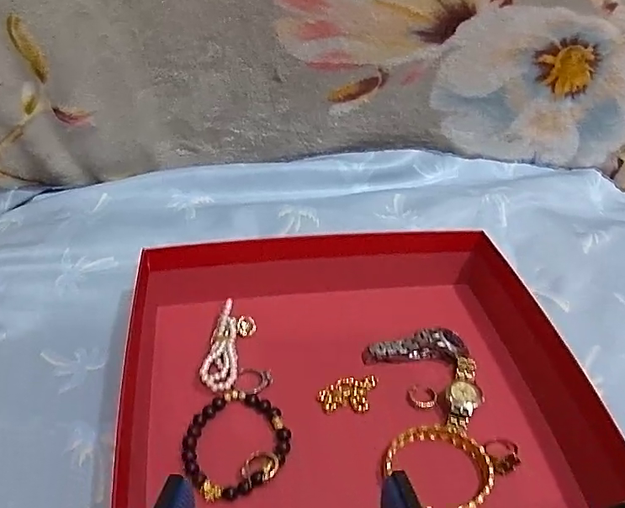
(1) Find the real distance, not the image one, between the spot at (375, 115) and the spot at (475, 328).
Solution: approximately 22.1 centimetres
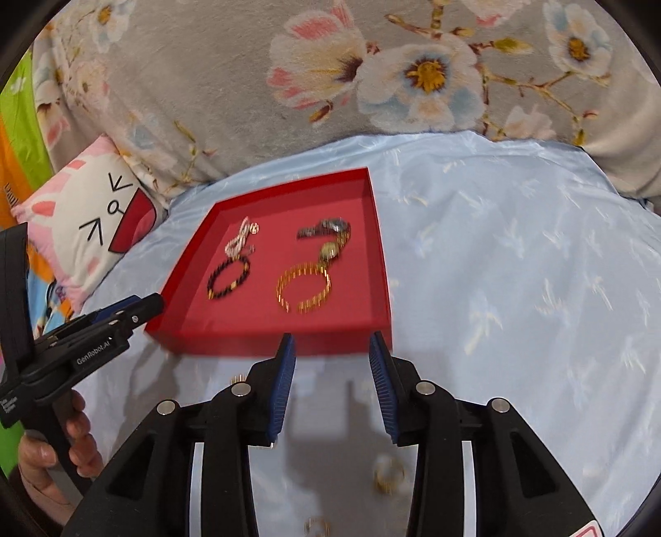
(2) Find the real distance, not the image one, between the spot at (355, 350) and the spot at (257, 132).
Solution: approximately 44.4 centimetres
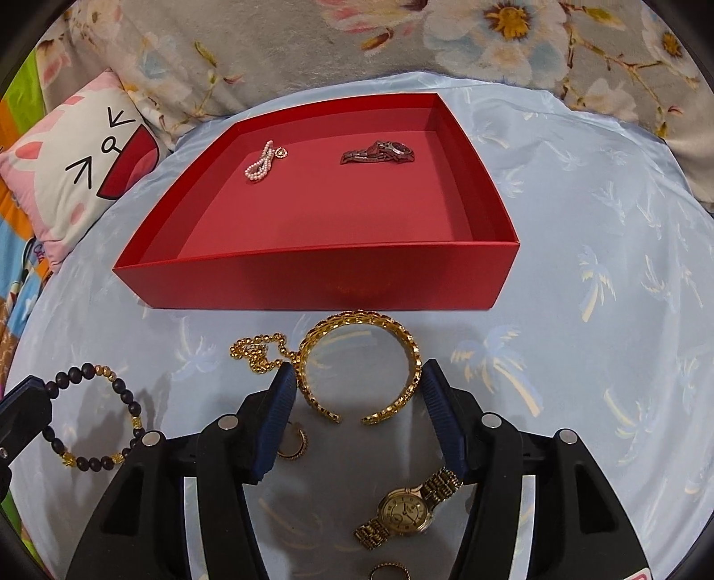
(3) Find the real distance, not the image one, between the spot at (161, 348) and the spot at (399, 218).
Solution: approximately 18.7 centimetres
